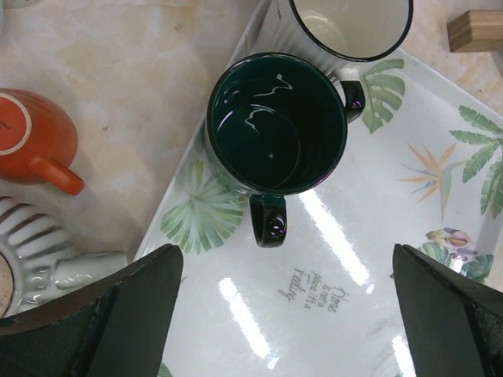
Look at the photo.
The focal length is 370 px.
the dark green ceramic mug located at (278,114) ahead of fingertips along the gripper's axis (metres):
0.174
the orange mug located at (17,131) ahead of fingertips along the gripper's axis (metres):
0.094
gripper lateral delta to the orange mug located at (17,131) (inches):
left: 6.3
